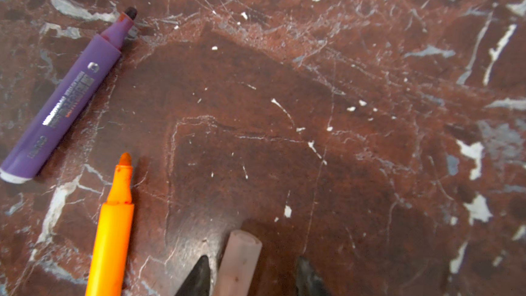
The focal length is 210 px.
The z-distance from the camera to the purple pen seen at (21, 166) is 0.122m.
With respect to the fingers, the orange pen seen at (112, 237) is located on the left.
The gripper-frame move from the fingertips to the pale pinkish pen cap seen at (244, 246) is 0.002m left, 0.002m up and 0.009m forward.
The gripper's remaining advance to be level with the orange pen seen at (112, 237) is 0.014m.
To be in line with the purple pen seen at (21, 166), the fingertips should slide 0.135m left.
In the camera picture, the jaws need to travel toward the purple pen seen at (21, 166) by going up.
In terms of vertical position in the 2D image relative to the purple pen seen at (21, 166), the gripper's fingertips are further down.
